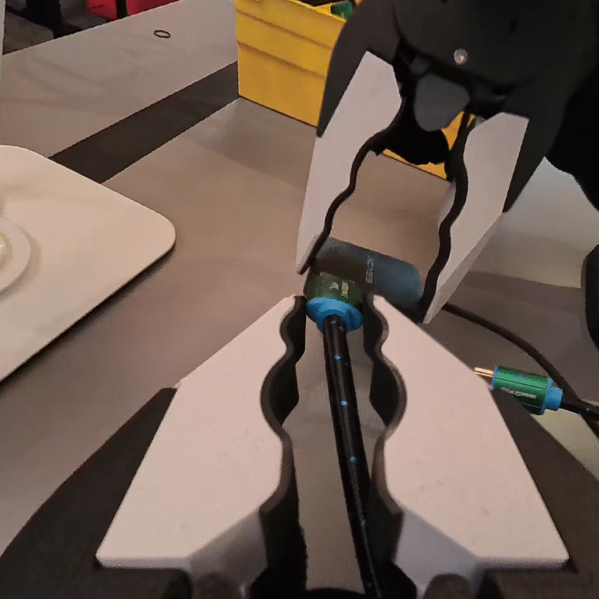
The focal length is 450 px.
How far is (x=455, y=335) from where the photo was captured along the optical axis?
1.023 feet

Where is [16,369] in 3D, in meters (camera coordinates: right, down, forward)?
(-0.142, 0.039, 0.238)

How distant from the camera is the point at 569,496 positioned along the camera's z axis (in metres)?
0.065

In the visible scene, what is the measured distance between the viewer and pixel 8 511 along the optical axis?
0.190 metres

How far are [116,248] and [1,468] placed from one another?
0.494 feet

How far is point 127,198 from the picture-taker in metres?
0.352

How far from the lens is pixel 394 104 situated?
206 millimetres

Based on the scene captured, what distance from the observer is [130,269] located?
29.5 centimetres

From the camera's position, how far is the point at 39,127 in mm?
395

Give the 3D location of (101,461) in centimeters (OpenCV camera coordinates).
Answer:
(-3.4, 2.9, 7.8)

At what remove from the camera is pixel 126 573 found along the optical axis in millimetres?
60

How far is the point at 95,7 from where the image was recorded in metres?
2.421

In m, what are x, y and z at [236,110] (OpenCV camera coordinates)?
(-0.059, -0.185, 0.483)
